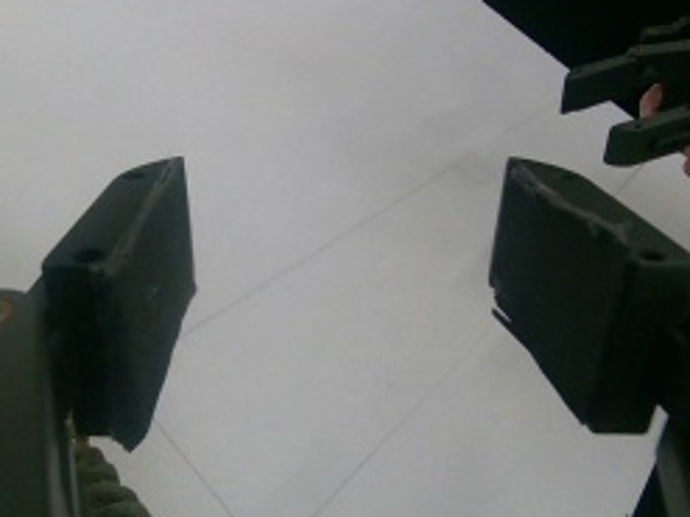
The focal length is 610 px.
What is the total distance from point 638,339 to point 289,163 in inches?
11.62

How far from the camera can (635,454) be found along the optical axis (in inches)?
13.16

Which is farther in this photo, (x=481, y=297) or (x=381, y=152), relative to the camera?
(x=381, y=152)

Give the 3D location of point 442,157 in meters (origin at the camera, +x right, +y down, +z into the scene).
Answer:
(0.068, -0.071, 0.434)

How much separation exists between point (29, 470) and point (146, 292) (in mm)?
39

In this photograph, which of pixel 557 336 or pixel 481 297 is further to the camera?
pixel 481 297

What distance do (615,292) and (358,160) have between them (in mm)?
318

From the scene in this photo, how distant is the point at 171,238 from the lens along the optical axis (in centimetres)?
10.1

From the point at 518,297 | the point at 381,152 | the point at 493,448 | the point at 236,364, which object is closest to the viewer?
the point at 518,297

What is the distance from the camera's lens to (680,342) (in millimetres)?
81

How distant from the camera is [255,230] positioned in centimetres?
31.8

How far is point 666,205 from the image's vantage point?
518mm

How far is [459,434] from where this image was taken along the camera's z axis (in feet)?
0.960

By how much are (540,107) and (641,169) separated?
101 millimetres

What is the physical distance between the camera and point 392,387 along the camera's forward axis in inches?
11.52

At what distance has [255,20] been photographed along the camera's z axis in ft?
1.461

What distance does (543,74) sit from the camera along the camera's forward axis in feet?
1.928

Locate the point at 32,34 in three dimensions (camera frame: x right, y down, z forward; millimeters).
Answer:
(-181, -129, 337)

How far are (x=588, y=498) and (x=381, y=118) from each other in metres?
0.269

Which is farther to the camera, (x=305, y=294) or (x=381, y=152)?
(x=381, y=152)

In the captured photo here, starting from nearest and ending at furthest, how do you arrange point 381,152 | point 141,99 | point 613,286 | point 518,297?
point 613,286
point 518,297
point 141,99
point 381,152

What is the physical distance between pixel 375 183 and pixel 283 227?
0.084 m

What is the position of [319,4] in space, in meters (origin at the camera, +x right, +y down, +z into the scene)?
(-0.022, -0.209, 0.500)
